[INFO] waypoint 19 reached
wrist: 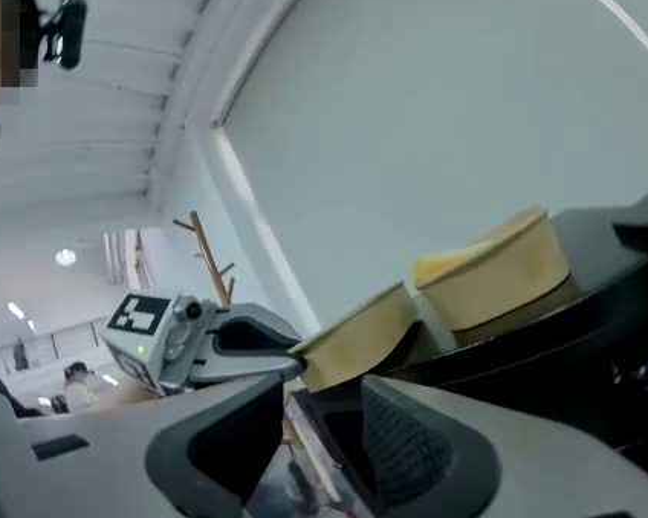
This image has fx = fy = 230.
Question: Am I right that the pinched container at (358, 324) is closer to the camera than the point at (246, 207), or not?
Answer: yes

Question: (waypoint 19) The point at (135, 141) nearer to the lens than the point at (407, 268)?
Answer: no

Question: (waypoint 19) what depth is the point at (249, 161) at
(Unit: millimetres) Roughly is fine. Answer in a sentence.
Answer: Judging by eye, the point at (249, 161) is 1244 millimeters from the camera.

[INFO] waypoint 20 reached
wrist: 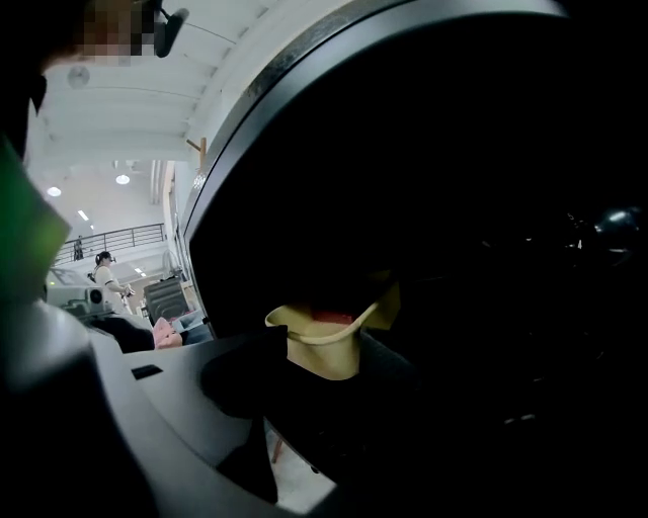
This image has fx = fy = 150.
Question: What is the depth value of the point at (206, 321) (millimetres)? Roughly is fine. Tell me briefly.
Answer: The point at (206, 321) is at a depth of 137 millimeters.

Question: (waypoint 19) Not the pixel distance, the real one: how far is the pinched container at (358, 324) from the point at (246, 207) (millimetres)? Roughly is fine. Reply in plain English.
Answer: Straight-line distance, the pinched container at (358, 324) to the point at (246, 207): 1190 millimeters.

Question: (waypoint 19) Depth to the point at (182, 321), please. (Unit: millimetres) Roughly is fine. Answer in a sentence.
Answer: The z-distance from the camera to the point at (182, 321) is 204 millimeters.

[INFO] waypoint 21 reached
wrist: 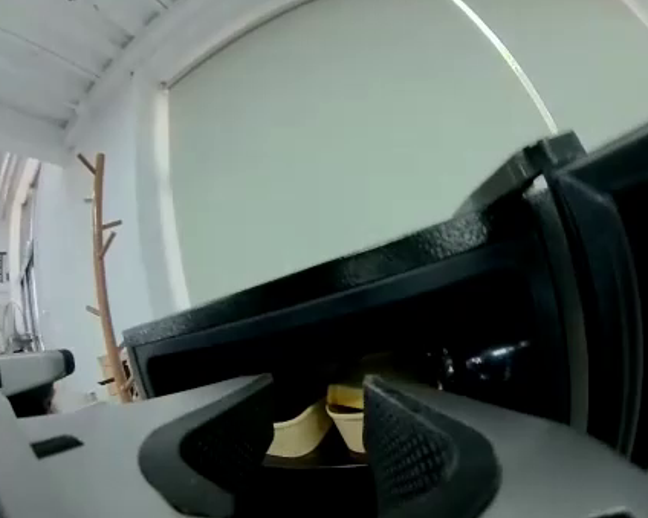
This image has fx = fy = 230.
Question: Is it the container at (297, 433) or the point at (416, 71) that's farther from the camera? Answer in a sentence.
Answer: Of the container at (297, 433) and the point at (416, 71), the one with the larger depth is the point at (416, 71).

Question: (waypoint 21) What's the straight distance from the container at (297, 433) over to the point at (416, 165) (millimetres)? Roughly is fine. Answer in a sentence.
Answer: The estimated distance from the point at (416, 165) to the container at (297, 433) is 829 millimeters.

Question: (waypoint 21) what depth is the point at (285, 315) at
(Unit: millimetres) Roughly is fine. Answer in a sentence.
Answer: In camera coordinates, the point at (285, 315) has a depth of 138 millimeters.

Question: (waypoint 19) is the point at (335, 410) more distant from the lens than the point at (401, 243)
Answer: no

